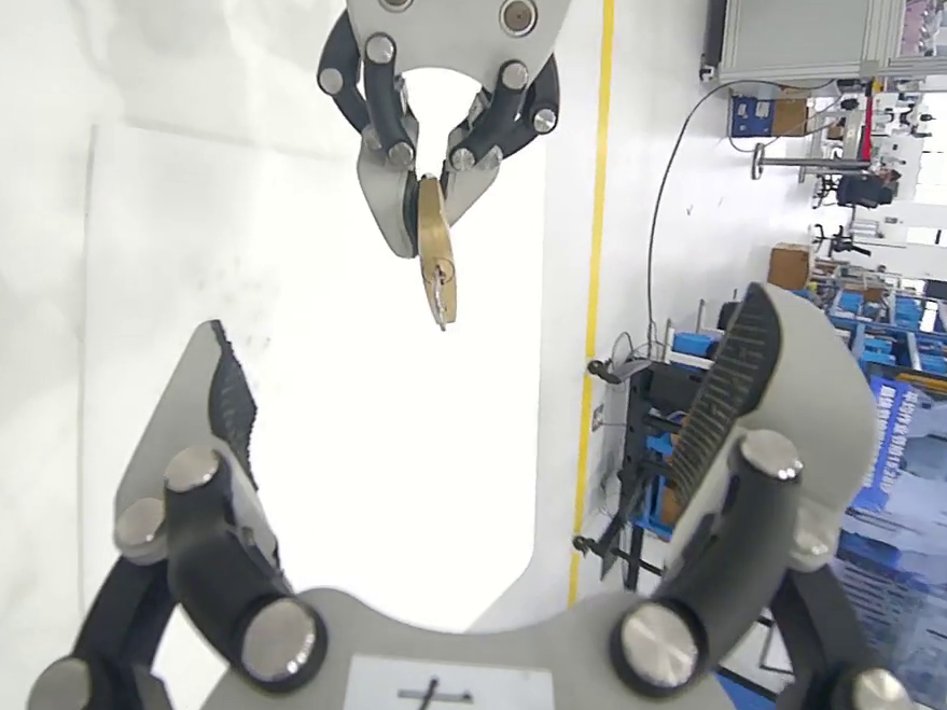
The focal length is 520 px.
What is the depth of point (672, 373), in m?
2.47
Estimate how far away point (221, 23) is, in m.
0.29
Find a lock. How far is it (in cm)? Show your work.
Pixel: (435, 250)
Opposite edges: (425, 178), (446, 326)
Span in pixels = sqrt((446 - 425)^2 + (326 - 178)^2) = 149 px
True span: about 5.6 cm
Depth = focal length * true span / span in pixels = 520 * 5.6 / 149 = 19.5 cm
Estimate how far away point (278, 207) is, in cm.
33.5
